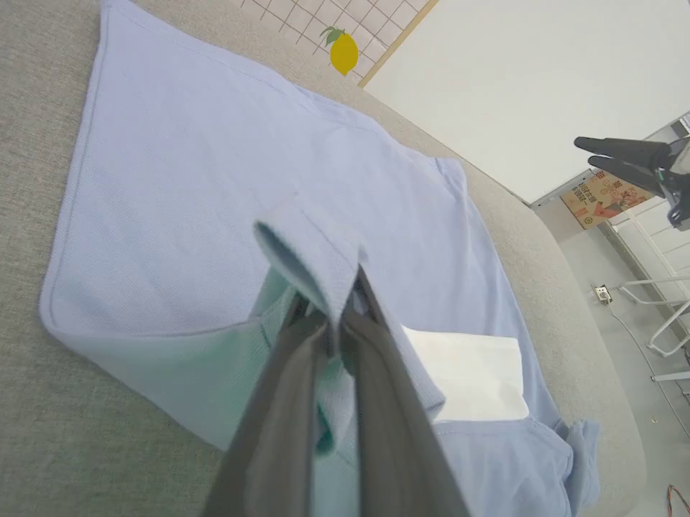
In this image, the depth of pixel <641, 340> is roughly 2.18 m.
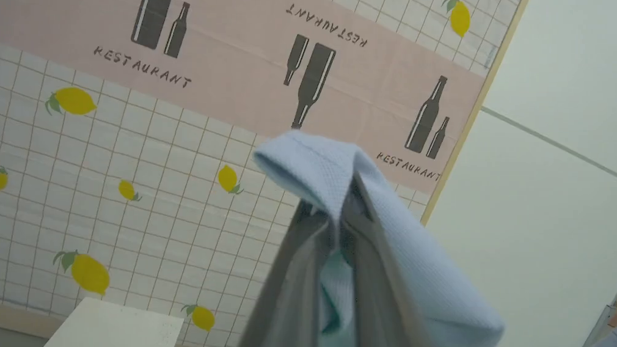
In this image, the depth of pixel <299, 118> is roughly 0.62 m.
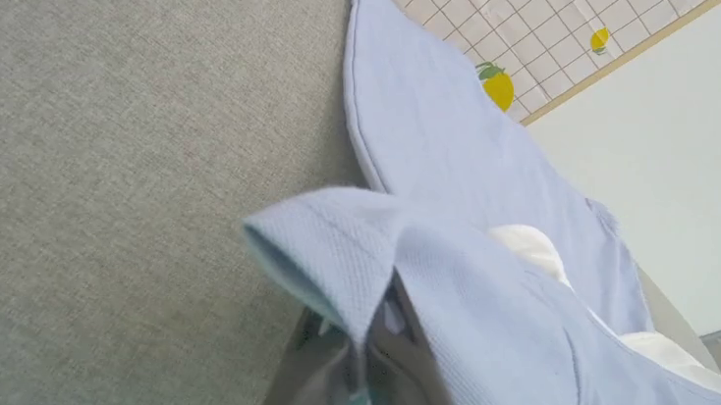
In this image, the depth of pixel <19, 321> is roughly 0.14 m.
